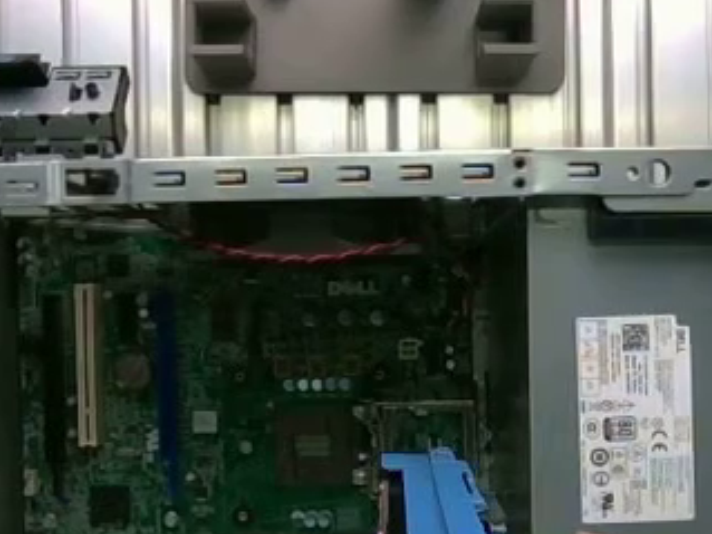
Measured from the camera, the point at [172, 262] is 47.4 cm away.
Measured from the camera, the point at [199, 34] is 46.0 cm away.
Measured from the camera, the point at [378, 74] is 48.5 cm away.
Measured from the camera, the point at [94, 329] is 46.2 cm away.
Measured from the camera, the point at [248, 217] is 33.2 cm away.
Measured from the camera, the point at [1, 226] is 46.5 cm away.
